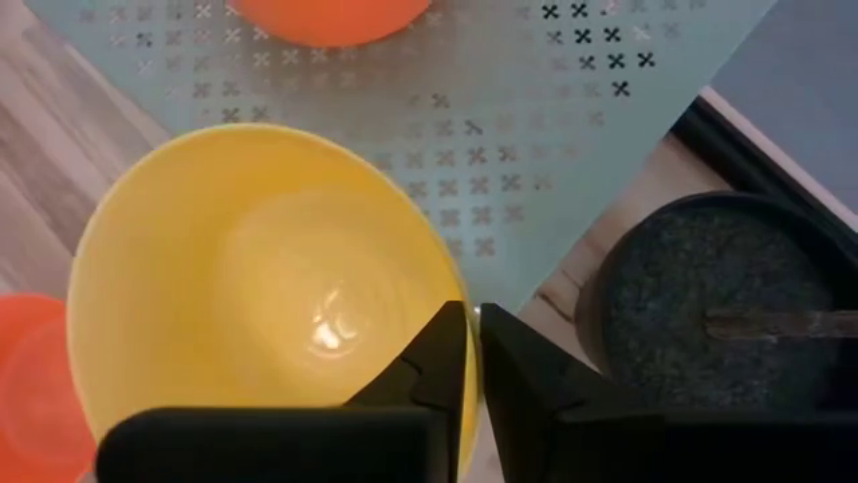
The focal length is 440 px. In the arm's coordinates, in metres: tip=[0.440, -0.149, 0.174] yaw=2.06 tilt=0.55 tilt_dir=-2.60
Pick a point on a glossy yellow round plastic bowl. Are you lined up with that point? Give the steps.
Glossy yellow round plastic bowl: pixel (263, 270)
Going straight down, the gripper lands at: (467, 324)
Offset right in the picture: about -0.069 m
Offset up in the picture: about 0.017 m
Picture right, in the arm's axes = (cos(yaw), sin(yaw)) = (cos(2.06), sin(2.06)) = (-0.470, 0.883)
Picture up, in the arm's axes = (-sin(yaw), cos(yaw)) = (-0.883, -0.470)
Move = offset right * picture right + offset up * picture up = -0.069 * (-0.470, 0.883) + 0.017 * (-0.883, -0.470) = (0.017, -0.069) m
New position = tip + move = (0.440, -0.149) + (0.017, -0.069) = (0.457, -0.218) m
Distance to move = sqrt(0.017^2 + (-0.069)^2) = 0.071 m
Lined up (within 0.02 m)? 0.071 >= 0.02, so no
